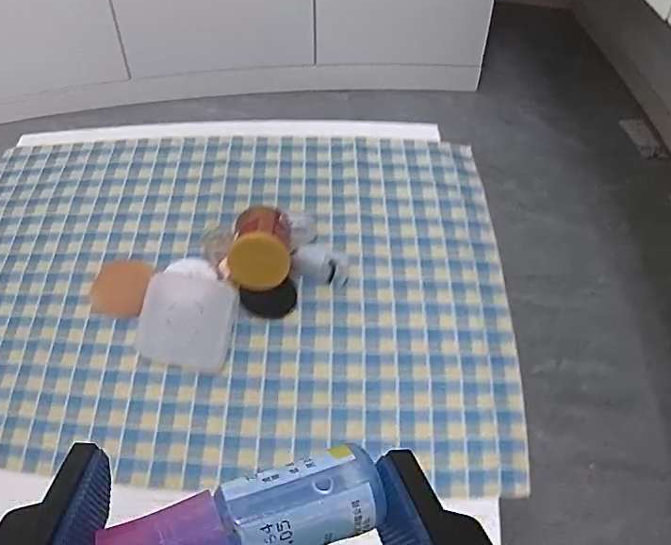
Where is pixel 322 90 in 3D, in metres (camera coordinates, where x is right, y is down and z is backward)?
(-0.023, -0.473, -1.470)

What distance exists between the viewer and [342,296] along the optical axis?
1.821 feet

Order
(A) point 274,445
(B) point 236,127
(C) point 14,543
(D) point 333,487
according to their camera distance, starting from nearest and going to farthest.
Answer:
1. (C) point 14,543
2. (D) point 333,487
3. (A) point 274,445
4. (B) point 236,127

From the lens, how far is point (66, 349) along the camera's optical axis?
503mm

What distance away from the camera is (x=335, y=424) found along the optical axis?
0.478 metres

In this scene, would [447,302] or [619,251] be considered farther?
[619,251]

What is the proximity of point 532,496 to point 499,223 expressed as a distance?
58.2 cm

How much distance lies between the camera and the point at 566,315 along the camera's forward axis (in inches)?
43.45

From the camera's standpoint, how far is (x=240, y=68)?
1.387 meters

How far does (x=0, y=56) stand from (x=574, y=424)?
5.012 feet

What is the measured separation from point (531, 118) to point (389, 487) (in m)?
1.526

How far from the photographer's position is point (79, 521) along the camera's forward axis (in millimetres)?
86

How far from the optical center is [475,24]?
1.339 m

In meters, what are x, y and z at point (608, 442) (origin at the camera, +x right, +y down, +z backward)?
(0.510, 0.295, -0.949)

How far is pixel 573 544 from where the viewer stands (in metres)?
0.841

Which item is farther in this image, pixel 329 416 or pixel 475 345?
pixel 475 345

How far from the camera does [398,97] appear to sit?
147.0 cm

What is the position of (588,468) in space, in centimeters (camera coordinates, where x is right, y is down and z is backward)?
(46.0, 33.1, -92.2)

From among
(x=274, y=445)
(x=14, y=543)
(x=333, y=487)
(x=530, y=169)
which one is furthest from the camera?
(x=530, y=169)

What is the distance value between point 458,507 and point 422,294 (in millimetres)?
207

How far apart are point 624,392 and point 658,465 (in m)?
0.157

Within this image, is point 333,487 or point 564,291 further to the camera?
point 564,291

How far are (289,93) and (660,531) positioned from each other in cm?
129.8
